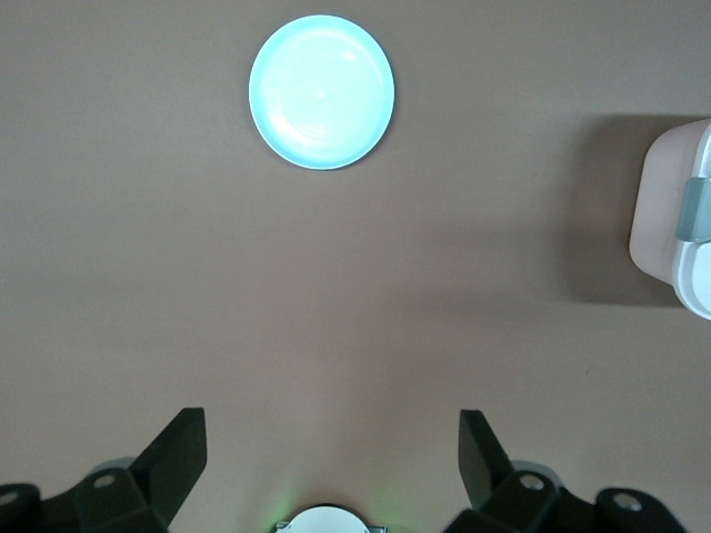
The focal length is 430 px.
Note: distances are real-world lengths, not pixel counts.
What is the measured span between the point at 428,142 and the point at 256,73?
0.238 m

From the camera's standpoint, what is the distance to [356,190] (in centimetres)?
58.7

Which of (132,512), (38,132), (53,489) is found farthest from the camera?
(53,489)

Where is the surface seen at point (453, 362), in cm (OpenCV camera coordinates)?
(14.1, 13.6, 63.9)

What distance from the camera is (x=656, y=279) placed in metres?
0.601

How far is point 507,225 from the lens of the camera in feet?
1.941

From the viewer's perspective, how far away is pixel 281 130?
564 mm

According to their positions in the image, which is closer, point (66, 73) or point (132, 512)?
point (132, 512)

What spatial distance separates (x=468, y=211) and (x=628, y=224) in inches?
8.68

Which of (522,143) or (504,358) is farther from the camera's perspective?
(504,358)

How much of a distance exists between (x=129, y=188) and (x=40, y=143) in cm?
13.2

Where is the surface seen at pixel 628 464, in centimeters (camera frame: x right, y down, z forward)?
(42.3, 30.4, 67.0)

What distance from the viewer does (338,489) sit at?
695 mm

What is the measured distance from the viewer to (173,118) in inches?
22.53

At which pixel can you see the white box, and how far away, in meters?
[672, 221], 0.479 meters

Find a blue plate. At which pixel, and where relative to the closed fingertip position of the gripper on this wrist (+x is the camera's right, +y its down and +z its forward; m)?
(322,92), offset (-0.037, -0.293, 0.390)

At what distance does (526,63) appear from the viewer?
1.787ft

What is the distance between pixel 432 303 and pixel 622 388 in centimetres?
31.8

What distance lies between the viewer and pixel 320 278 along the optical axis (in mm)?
616
